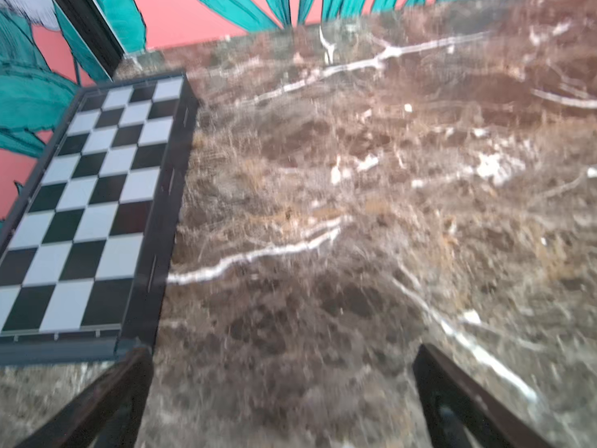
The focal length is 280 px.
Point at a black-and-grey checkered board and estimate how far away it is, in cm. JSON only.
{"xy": [62, 278], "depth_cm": 17.9}
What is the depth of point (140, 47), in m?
0.432
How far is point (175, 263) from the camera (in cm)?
20.8
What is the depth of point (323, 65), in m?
0.306
